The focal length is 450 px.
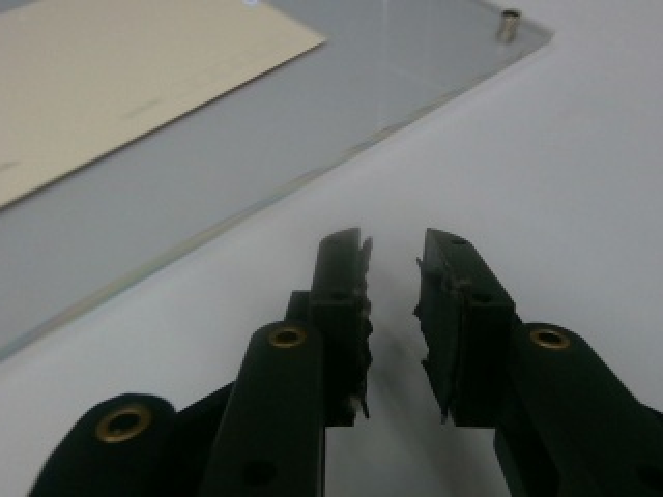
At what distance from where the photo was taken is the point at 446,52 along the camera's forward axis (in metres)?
0.200

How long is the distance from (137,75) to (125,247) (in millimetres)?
96

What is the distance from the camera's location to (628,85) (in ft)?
0.592

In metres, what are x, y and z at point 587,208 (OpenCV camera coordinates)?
(0.085, -0.013, 0.145)

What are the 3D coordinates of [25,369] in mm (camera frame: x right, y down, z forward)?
(-82, 33, 124)

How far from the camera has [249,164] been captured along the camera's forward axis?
0.542 ft

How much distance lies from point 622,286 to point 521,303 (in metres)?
0.031

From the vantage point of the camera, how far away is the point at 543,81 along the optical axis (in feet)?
0.607

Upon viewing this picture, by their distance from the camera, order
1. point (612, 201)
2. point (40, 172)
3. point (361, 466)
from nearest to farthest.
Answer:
point (361, 466) < point (612, 201) < point (40, 172)

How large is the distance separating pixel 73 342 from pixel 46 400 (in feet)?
0.053

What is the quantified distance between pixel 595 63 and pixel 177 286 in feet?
0.635

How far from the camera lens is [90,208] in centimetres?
15.6

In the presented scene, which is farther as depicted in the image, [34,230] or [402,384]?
[34,230]

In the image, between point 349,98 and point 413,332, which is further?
point 349,98

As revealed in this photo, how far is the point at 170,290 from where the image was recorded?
13.6cm

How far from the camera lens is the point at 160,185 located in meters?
0.161

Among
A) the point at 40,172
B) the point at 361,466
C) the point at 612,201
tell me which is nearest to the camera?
the point at 361,466

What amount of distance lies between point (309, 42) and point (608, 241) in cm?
15.3

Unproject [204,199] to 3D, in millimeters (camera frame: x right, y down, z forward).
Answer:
(-44, -17, 156)

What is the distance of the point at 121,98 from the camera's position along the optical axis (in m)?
0.192

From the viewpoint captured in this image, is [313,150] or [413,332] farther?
[313,150]

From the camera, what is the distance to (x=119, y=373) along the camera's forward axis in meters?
0.122

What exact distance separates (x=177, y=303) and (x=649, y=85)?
0.200 m
